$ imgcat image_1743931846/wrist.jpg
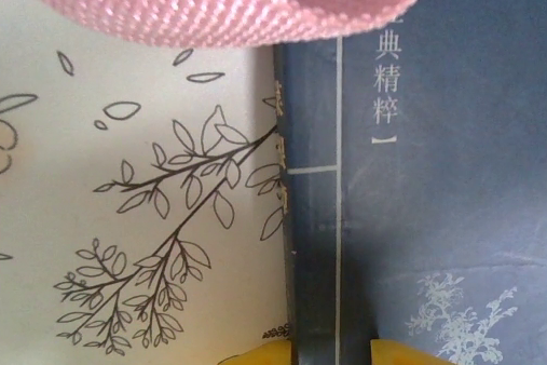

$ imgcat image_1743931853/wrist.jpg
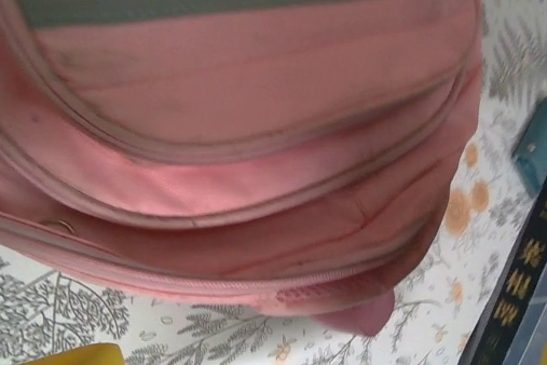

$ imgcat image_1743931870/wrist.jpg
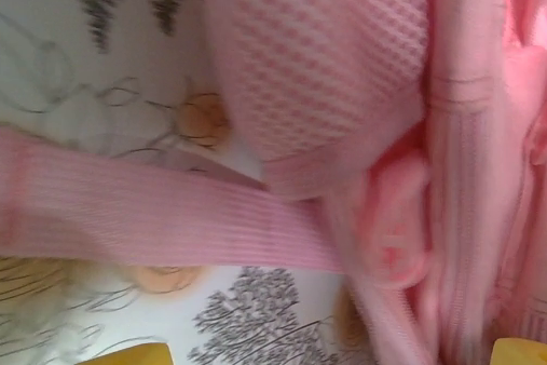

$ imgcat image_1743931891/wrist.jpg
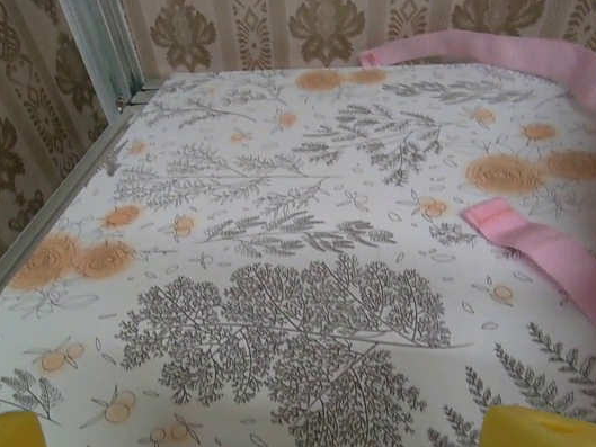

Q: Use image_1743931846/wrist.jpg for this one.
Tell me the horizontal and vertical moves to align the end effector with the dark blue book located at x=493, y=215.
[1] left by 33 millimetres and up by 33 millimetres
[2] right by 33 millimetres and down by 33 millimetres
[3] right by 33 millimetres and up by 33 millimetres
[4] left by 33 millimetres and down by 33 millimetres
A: 3
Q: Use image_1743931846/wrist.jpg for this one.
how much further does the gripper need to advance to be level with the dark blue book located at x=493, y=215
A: 7 millimetres
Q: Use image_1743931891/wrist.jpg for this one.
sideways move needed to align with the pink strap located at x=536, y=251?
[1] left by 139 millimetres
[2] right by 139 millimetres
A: 2
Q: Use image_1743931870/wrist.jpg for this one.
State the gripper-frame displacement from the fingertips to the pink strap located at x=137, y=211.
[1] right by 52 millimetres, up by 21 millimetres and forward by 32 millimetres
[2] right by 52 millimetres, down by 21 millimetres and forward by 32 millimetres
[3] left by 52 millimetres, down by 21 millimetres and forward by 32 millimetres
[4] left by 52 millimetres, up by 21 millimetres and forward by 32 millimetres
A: 4
